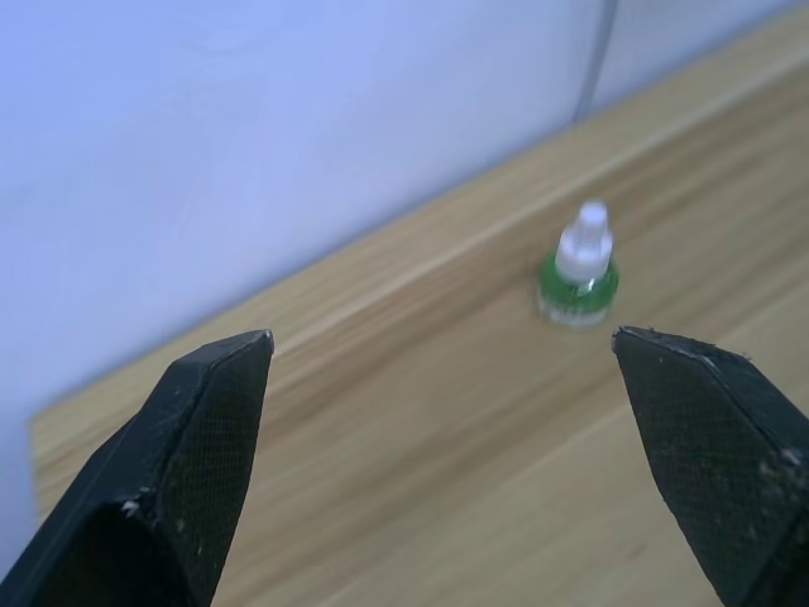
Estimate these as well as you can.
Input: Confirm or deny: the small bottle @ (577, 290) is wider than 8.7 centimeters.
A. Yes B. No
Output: B. No
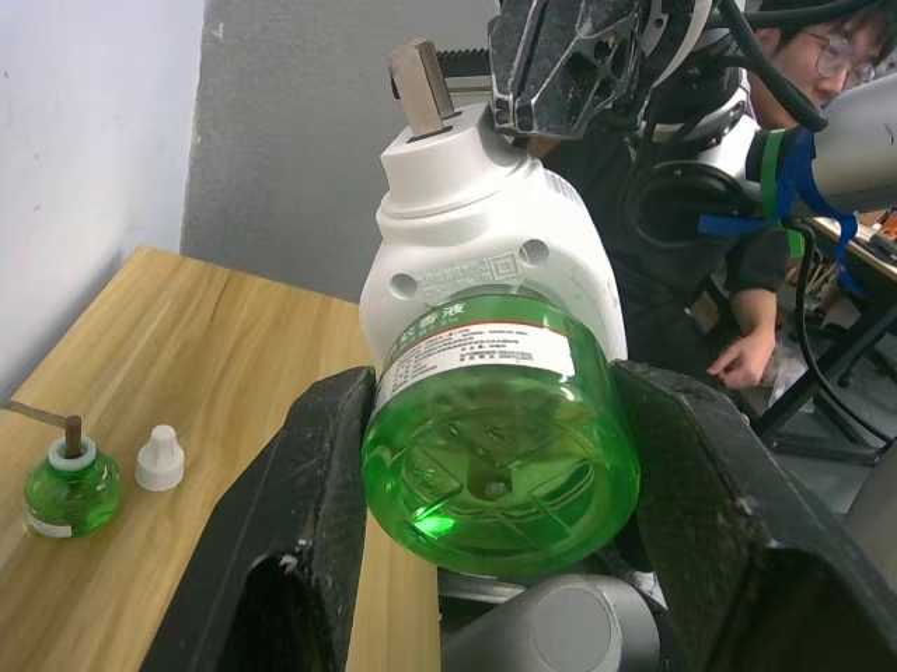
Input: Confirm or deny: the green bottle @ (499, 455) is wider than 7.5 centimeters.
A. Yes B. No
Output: B. No
